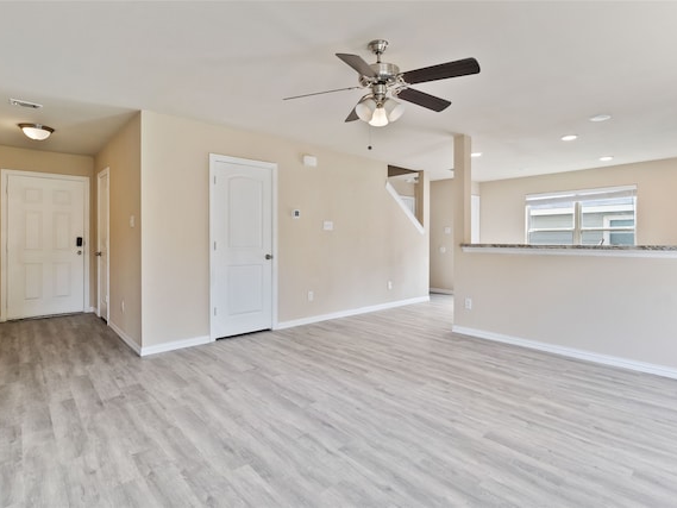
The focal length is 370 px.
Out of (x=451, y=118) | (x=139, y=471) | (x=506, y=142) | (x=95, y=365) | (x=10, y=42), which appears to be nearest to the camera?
(x=139, y=471)

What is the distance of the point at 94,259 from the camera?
5683 millimetres

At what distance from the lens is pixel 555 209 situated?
7410 millimetres

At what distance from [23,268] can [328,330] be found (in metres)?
4.49

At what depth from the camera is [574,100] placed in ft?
11.5

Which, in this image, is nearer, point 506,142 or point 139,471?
point 139,471

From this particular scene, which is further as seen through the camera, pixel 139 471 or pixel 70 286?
pixel 70 286

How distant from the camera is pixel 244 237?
4.42 metres

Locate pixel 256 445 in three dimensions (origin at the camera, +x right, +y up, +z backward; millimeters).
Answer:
(-477, -1107, -2096)

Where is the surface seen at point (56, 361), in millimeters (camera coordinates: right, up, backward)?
(-2719, -1033, -3440)

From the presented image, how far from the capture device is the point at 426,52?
101 inches

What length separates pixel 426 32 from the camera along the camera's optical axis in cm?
232

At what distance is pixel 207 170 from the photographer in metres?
4.07

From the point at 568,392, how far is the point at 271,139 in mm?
4061

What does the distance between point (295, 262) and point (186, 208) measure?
1.60 metres

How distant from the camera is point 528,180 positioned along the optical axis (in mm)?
7708

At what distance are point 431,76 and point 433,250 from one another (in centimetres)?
628

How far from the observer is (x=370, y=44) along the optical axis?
2.42 m

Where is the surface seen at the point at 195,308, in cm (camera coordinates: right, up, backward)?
(-160, -61, -404)

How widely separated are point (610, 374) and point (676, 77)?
2.53 metres

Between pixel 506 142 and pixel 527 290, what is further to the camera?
pixel 506 142

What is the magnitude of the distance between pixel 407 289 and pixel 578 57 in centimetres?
453

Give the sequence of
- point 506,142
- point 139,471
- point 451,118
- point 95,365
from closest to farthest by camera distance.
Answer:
point 139,471 → point 95,365 → point 451,118 → point 506,142
